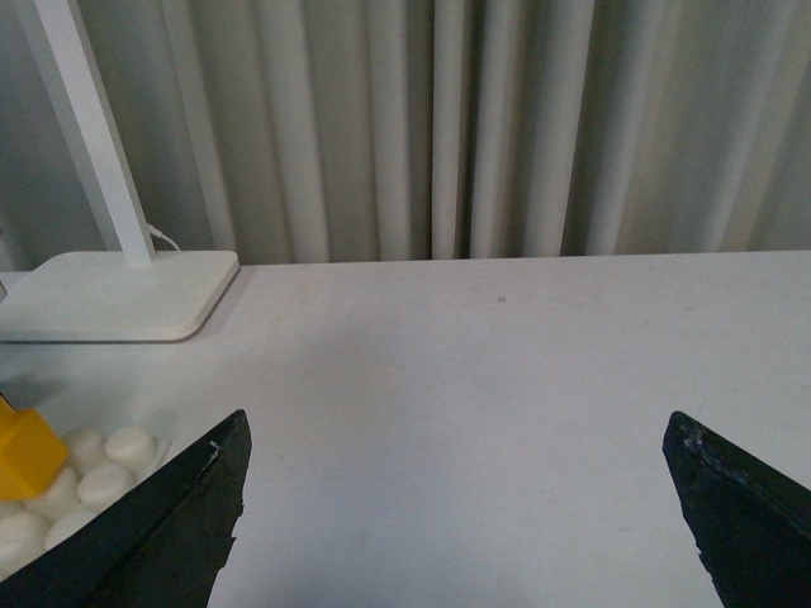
Relative to where the jaws point in the wrist view, the yellow block is 12.2 cm down.
Centering the tool tip on the yellow block calls for a sideways translation of 20.0 cm to the left.
The camera depth at the yellow block is 25.6 cm.
